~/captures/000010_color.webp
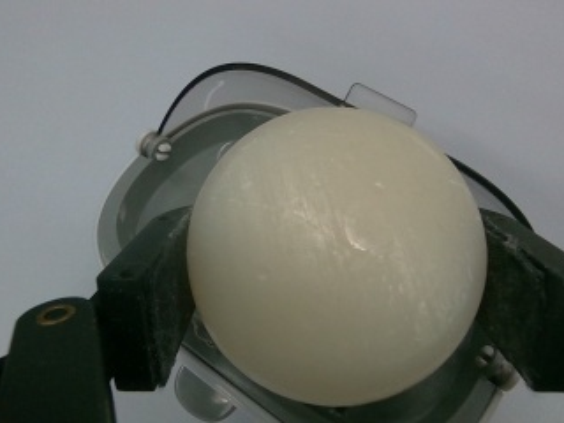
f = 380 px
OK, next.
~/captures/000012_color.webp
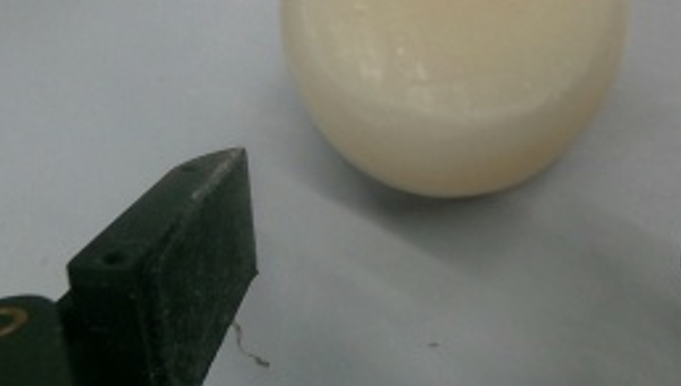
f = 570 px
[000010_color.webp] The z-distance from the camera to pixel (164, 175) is 11.9 centimetres.
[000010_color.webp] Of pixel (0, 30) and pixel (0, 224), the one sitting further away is pixel (0, 30).
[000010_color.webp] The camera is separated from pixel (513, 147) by 16.1 centimetres.
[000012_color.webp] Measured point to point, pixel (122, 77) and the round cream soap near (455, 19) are 9.0 centimetres apart.
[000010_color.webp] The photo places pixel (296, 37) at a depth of 19.5 centimetres.
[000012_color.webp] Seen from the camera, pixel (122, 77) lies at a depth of 14.8 centimetres.
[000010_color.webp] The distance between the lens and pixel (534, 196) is 15.4 centimetres.
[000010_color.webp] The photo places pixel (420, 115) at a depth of 17.2 centimetres.
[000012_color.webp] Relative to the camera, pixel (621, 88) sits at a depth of 11.9 centimetres.
